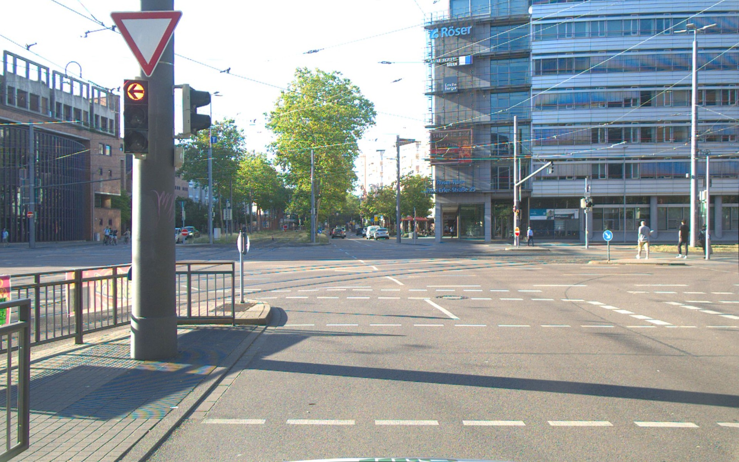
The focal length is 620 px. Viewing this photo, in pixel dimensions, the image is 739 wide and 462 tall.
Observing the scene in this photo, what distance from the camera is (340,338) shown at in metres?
8.74

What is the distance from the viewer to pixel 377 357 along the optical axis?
25.1ft

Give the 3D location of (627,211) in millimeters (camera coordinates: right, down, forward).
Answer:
(26312, -1549, 64938)

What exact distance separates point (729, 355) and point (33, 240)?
209ft

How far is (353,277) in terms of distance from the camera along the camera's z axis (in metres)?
20.0

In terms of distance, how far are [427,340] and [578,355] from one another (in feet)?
6.62

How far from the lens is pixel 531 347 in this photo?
8334 millimetres

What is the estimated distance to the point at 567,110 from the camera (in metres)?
59.9

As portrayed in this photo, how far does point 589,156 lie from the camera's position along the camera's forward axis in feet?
196

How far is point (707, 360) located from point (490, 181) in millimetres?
56231

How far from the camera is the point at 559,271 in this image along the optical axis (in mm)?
21583

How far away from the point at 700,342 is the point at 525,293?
627 cm

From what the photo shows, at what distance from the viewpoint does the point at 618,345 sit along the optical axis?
27.4ft

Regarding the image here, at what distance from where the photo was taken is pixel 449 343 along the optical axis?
846 centimetres

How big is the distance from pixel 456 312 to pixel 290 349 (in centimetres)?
455

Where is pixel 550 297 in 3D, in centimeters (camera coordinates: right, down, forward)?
(403, 154, 1429)

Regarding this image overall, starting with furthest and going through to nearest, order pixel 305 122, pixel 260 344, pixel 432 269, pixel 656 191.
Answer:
pixel 305 122
pixel 656 191
pixel 432 269
pixel 260 344

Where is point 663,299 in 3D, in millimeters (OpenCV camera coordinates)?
(6531, 1555, 14101)

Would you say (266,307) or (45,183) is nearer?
(266,307)

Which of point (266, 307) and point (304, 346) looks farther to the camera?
point (266, 307)

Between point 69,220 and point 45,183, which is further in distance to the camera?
point 69,220

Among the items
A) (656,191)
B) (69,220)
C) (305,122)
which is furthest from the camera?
(69,220)

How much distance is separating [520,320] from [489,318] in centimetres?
58
